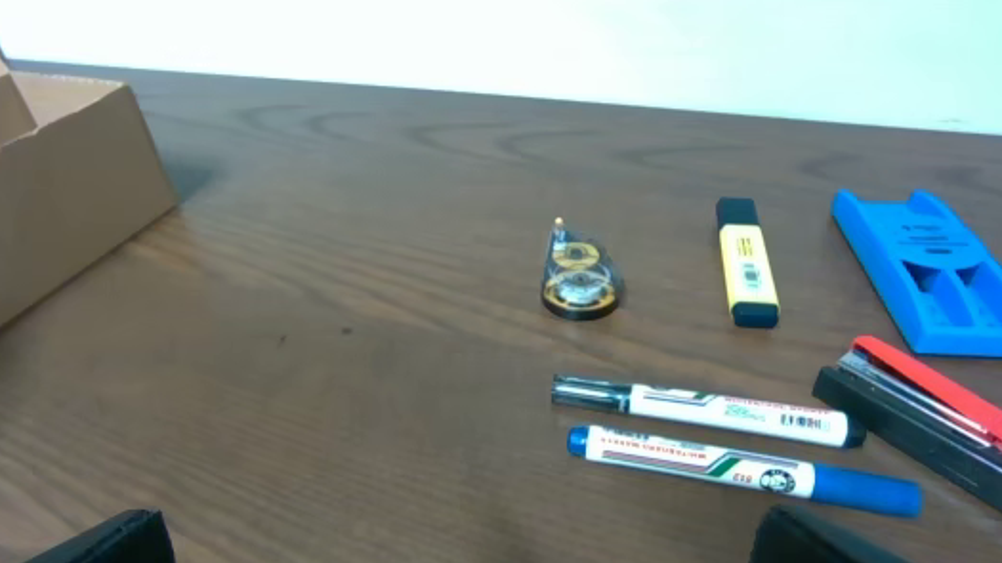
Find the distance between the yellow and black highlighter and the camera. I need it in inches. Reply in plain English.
Estimated at 13.6 inches.
